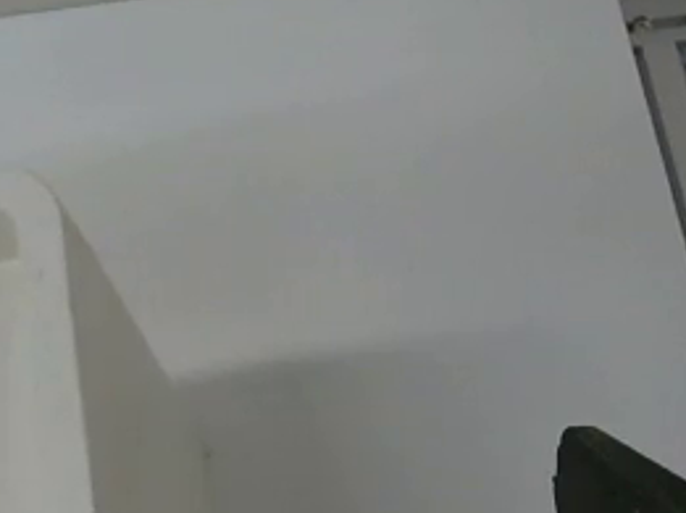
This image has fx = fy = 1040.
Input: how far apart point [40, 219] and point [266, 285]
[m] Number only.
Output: 0.290
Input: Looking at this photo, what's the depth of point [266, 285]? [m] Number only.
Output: 0.594
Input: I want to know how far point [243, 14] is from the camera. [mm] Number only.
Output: 669
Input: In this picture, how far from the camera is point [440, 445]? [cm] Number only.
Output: 55.5
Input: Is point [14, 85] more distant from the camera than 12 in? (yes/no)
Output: Yes.
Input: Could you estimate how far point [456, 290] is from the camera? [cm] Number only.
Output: 59.1
